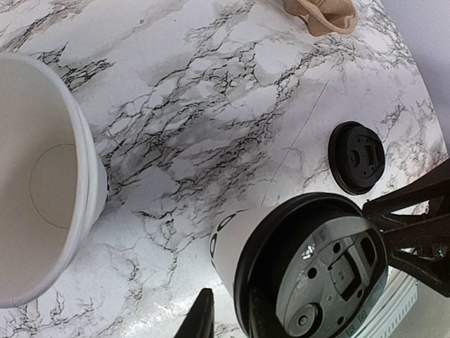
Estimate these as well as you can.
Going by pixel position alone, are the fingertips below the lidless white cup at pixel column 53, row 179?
Yes.

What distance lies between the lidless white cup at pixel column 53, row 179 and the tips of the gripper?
Approximately 15 centimeters.

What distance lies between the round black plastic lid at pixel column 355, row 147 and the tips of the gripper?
Approximately 22 centimeters.

